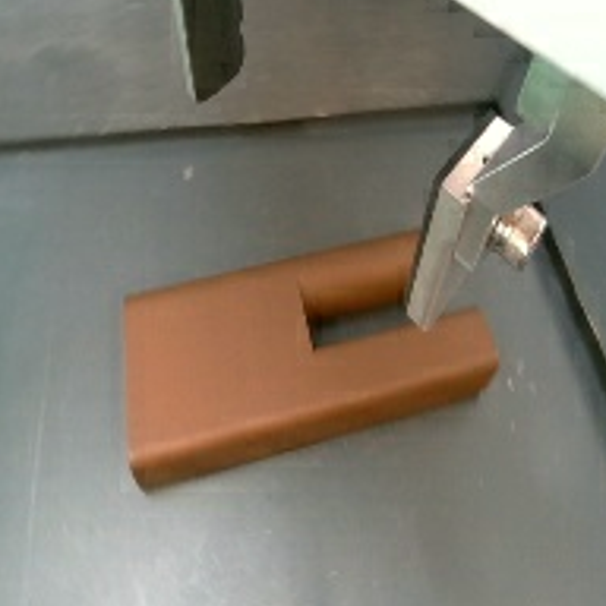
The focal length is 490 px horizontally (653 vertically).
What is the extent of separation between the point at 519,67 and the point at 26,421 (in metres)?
0.29

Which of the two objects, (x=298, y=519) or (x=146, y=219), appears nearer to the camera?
(x=298, y=519)

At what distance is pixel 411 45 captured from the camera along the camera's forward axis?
0.913 feet

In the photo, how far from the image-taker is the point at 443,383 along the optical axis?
0.20 metres

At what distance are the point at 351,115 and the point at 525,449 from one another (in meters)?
0.16

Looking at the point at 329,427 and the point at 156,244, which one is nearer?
the point at 329,427

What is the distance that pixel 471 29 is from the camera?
28.1 centimetres

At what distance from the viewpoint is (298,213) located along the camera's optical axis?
26.2 cm

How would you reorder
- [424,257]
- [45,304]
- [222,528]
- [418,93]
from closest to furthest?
[424,257]
[222,528]
[45,304]
[418,93]

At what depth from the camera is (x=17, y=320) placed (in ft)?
0.74

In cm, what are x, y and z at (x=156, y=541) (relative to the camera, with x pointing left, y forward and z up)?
(5.7, 19.3, -6.9)

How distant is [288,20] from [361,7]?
41 mm

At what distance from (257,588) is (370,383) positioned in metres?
0.07

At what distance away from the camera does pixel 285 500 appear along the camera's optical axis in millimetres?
202

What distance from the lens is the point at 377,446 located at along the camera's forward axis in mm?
213

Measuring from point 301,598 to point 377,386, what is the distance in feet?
0.22

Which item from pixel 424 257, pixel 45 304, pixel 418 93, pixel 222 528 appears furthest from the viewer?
pixel 418 93

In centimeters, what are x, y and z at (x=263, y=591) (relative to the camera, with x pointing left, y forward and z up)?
(1.5, 18.8, -8.1)

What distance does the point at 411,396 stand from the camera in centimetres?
20.3

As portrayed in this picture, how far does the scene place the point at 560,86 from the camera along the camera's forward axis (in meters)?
0.09

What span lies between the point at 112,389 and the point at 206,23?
0.13m

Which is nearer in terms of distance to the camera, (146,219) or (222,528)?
(222,528)

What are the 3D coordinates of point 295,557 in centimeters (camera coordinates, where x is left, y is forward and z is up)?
(0.3, 19.4, -7.3)
